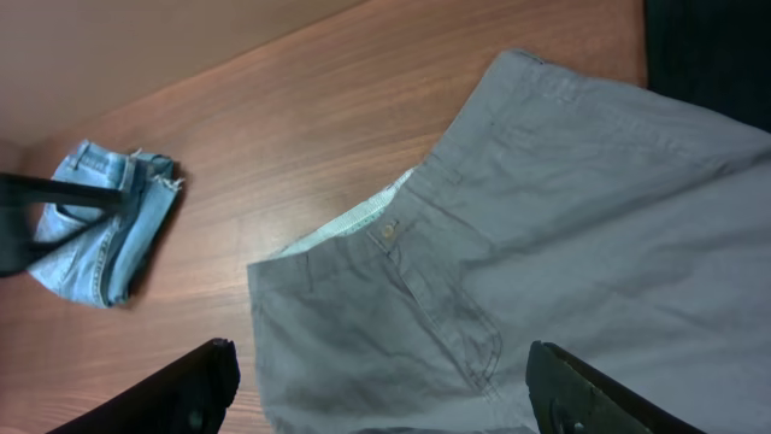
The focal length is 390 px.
Input: How much left-right adjustment before the fingers are lined up with the grey cloth seen at (571, 230), in cm? Spell it out.
Output: eighteen centimetres right
Input: fingertips to the grey cloth seen at (571, 230), forward component along the gripper's axis only, in cm? Spell it out.
Output: twenty-six centimetres
